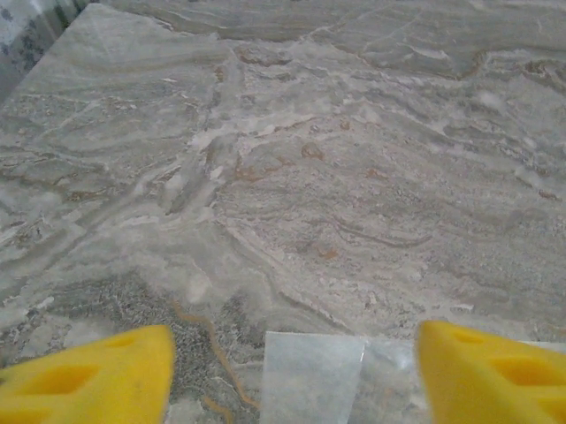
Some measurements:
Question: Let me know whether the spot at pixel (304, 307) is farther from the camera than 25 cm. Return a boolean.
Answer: False

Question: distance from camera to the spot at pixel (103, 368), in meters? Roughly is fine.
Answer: That's 0.07 m.

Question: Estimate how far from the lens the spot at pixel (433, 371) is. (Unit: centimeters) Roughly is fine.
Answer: About 8 cm from the camera.

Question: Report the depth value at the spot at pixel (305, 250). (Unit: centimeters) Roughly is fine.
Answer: Approximately 18 cm.

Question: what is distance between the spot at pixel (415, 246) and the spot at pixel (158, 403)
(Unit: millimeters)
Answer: Straight line: 138 mm.

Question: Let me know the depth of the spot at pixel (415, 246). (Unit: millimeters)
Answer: It's about 178 mm away.

